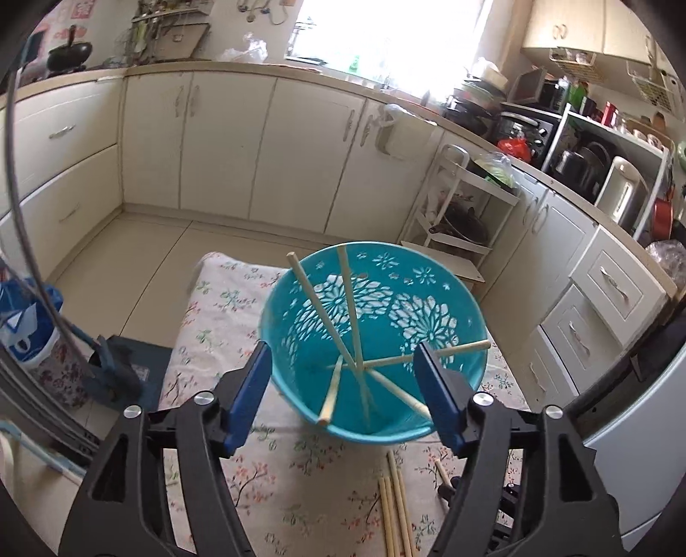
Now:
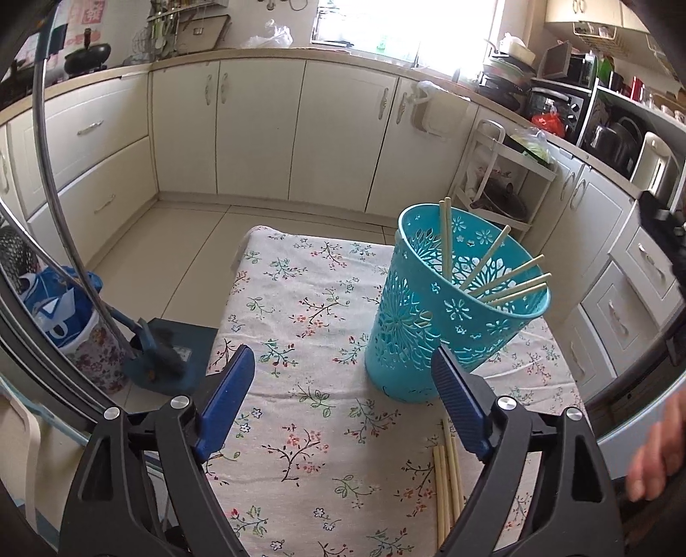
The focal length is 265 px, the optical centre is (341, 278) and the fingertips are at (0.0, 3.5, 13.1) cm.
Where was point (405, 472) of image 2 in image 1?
[351, 502]
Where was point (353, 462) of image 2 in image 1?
[300, 493]
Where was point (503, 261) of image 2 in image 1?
[448, 307]
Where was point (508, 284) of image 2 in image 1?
[451, 337]
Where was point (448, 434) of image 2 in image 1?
[393, 466]
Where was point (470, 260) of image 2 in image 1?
[410, 298]
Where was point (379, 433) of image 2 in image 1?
[324, 466]
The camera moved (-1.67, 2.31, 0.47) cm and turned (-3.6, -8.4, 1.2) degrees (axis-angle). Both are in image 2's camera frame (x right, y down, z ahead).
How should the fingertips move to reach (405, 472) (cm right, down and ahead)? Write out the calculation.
Same point in image 1: (351, 502)
Lens distortion: too large to triangulate
Estimated depth: about 18.5 cm
Right of the camera: about 5.7 cm
Down from the camera: about 17.4 cm
Offset = (right, down, depth) - fingertips = (5.7, 17.4, 18.5) - (0.0, 3.5, 13.1) = (5.7, 13.9, 5.4) cm
Is that point where the fingertips would close? no
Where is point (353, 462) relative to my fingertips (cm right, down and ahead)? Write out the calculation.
Same point in image 1: (300, 493)
Lens distortion: too large to triangulate
Estimated depth: about 18.8 cm
Right of the camera: about 1.0 cm
Down from the camera: about 15.9 cm
Offset = (right, down, depth) - fingertips = (1.0, 15.9, 18.8) - (0.0, 3.5, 13.1) = (1.0, 12.4, 5.7) cm
Is that point where the fingertips would close? no
